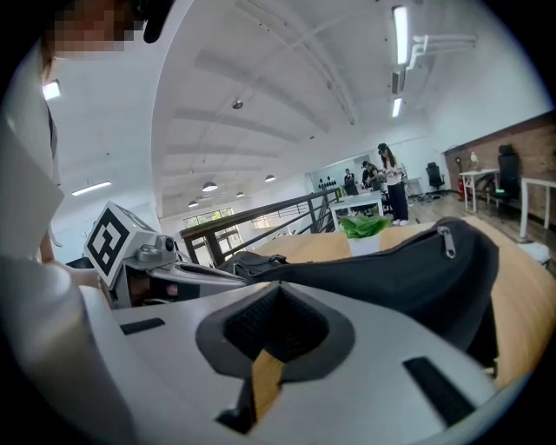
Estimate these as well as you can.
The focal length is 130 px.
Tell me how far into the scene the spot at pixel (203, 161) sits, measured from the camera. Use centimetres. I'd say 458.7 centimetres.
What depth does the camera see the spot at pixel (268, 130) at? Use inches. Somewhere near 167.9 inches.
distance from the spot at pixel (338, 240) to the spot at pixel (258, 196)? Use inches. ~278.6 inches
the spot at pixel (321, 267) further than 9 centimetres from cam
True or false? true
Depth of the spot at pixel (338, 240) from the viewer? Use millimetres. Roughly 613 millimetres from the viewpoint.
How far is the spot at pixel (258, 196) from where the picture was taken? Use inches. It's 290.8 inches away.
